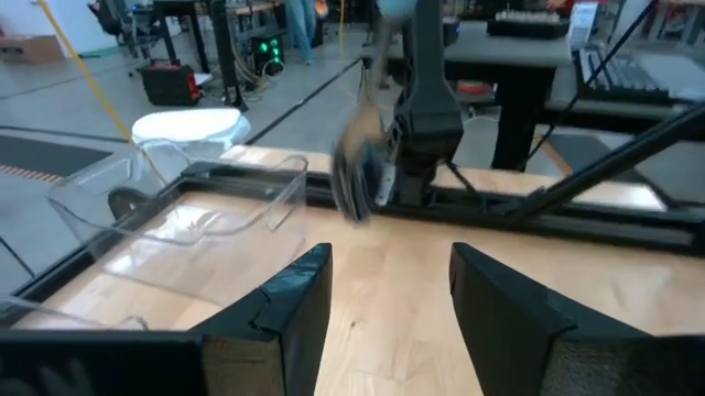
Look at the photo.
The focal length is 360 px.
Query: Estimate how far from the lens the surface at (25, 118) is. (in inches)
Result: Around 131.6 in
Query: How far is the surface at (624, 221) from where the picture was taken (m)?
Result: Around 0.459 m
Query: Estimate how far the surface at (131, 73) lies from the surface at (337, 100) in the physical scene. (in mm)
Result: Around 3040 mm
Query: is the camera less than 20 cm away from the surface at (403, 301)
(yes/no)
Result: No
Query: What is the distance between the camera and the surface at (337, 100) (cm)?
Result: Around 369.1 cm
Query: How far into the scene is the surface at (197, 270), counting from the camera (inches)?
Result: Around 16.5 in
